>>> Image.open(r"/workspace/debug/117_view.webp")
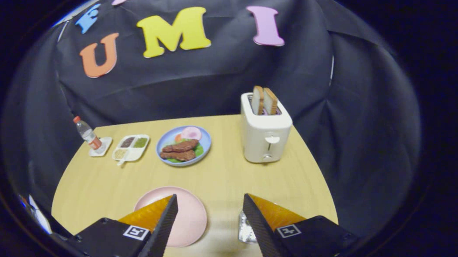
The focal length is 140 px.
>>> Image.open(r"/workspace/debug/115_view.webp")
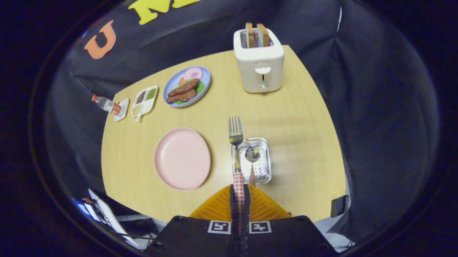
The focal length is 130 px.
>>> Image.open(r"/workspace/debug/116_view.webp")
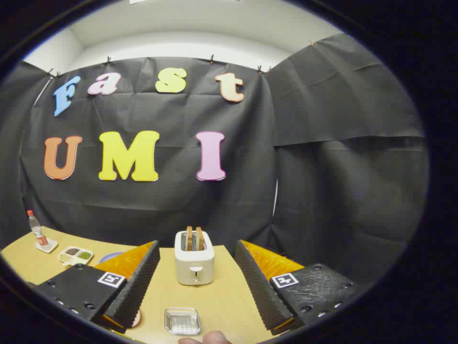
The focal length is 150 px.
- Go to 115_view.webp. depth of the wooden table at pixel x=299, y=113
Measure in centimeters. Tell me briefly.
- It's roughly 35.2 centimetres from the lens.
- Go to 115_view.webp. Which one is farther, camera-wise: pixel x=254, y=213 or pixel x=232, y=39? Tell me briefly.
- I think pixel x=232, y=39.
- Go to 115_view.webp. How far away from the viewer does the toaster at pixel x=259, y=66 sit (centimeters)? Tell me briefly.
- 28.1 centimetres.
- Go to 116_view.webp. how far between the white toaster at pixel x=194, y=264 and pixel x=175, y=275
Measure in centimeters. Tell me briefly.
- 17.6 centimetres or so.
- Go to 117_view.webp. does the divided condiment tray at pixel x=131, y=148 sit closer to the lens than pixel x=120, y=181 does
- no
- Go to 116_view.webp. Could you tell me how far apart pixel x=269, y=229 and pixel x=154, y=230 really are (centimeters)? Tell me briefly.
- Best guess: 70.3 centimetres.
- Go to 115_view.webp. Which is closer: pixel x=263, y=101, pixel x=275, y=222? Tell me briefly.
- Should be pixel x=275, y=222.
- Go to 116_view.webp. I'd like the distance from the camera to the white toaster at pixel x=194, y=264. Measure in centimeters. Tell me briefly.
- Close to 34.8 centimetres.
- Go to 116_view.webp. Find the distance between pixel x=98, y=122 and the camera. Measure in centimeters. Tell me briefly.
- Depth: 58.9 centimetres.
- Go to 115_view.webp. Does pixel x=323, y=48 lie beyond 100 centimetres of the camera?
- no
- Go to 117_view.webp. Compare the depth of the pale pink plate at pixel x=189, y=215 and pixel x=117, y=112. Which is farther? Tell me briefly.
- Farther: pixel x=117, y=112
